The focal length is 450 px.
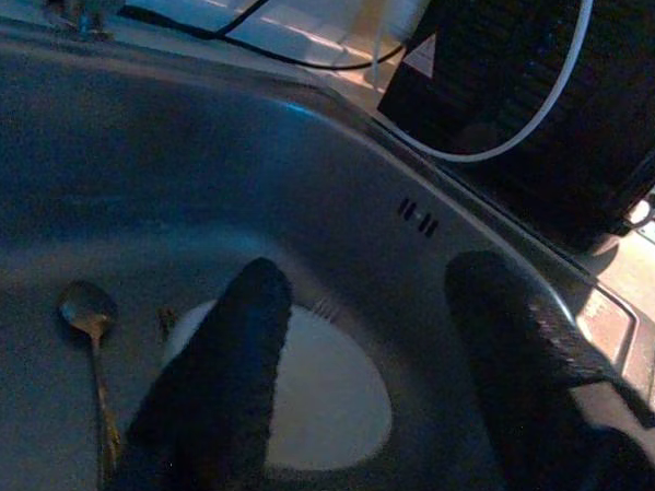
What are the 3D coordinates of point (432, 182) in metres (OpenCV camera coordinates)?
(0.098, -0.059, 0.414)

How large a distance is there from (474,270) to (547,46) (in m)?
0.390

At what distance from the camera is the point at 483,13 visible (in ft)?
1.361

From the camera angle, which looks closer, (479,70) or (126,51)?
(126,51)

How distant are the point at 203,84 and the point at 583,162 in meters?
0.343

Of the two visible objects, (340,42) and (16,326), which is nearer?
(16,326)

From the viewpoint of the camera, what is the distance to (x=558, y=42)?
38.4cm

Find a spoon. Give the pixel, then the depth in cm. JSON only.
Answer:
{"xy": [93, 338], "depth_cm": 32.8}

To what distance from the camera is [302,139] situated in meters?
0.444

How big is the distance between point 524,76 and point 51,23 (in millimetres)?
390

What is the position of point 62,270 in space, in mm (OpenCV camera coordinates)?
(-215, 20, 359)

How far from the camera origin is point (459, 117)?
45.3cm

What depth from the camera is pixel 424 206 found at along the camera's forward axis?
40.7 cm

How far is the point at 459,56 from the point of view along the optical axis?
0.440 metres

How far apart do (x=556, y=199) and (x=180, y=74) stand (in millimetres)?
355

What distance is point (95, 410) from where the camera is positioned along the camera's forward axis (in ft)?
0.961

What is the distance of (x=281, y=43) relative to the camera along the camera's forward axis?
20.76 inches

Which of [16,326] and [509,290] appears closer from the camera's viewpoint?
[509,290]
